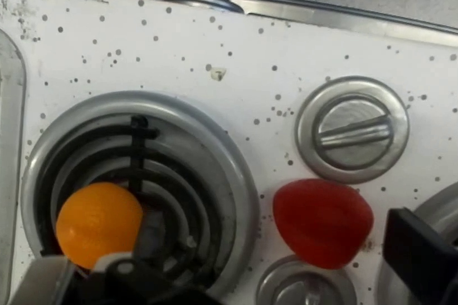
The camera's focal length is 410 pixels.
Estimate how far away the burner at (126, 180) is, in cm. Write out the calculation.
Real size ≈ 13.7 cm
Endpoints: (29, 158), (258, 211)
Size in the image = sqrt((258 - 29)^2 + (211 - 158)^2) = 235 px
Depth = focal length * real size / size in the image = 410 * 13.7 / 235 = 23.9 cm
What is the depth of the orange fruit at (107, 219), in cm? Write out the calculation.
Real size ≈ 4.4 cm
Endpoints: (58, 240), (140, 205)
Size in the image = sqrt((140 - 58)^2 + (240 - 205)^2) = 89 px
Depth = focal length * real size / size in the image = 410 * 4.4 / 89 = 20.3 cm
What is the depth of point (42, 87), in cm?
24.0
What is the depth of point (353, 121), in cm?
20.7
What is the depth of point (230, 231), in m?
0.23
